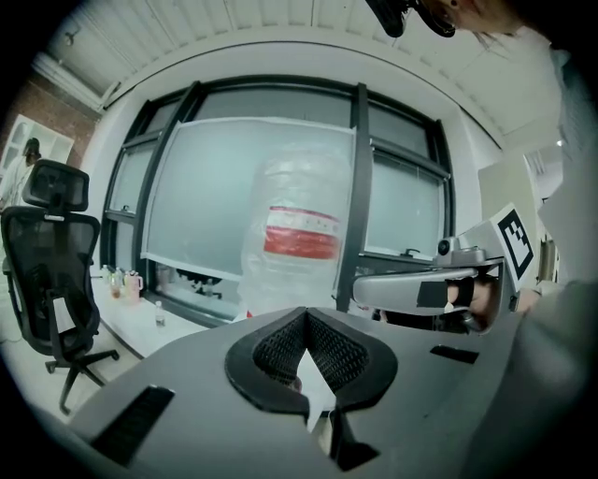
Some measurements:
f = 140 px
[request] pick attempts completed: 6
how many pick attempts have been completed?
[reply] 6 pick attempts have been completed.
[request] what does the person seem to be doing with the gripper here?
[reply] it looks like they're pointing a hand-held gripper toward a large clear plastic bottle.
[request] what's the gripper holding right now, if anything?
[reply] nothing that i can see
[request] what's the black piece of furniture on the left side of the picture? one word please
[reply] chair
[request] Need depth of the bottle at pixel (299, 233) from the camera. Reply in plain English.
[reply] Maybe 28.9 cm.
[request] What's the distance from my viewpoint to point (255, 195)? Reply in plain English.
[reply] It's 32.9 cm away.
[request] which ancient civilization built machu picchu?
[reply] the inca
